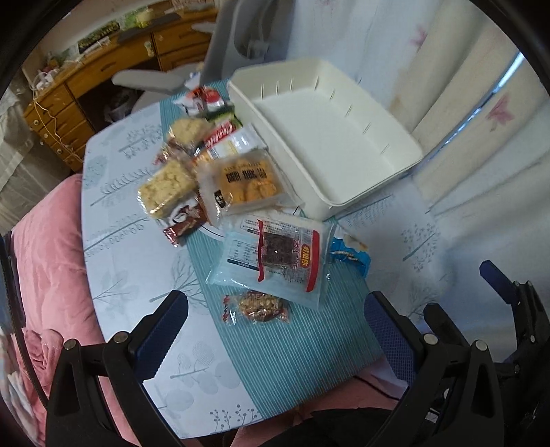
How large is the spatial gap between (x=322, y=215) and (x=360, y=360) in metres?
0.23

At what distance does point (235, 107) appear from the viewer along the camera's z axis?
34.0cm

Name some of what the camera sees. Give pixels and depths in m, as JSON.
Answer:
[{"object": "nut snack", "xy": [256, 306], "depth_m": 0.252}]

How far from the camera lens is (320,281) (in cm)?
28.0

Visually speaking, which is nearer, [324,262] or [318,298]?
[318,298]

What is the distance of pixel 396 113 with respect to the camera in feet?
1.04

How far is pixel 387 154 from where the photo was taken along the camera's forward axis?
36.5cm

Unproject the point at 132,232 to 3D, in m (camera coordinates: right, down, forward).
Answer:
(-0.229, -0.001, 0.290)

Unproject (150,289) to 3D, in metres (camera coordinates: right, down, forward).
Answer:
(-0.182, 0.083, 0.268)

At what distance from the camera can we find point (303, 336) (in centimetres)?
27.2

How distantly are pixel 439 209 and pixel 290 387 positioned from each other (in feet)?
1.41

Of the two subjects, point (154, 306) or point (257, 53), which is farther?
point (257, 53)

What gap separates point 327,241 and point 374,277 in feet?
0.34

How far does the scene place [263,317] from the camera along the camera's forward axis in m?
0.26

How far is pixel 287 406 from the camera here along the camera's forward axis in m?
0.23

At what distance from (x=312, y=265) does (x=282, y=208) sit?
10.6cm

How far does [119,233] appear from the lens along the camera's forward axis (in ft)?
0.94

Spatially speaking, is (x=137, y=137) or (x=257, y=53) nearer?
(x=137, y=137)
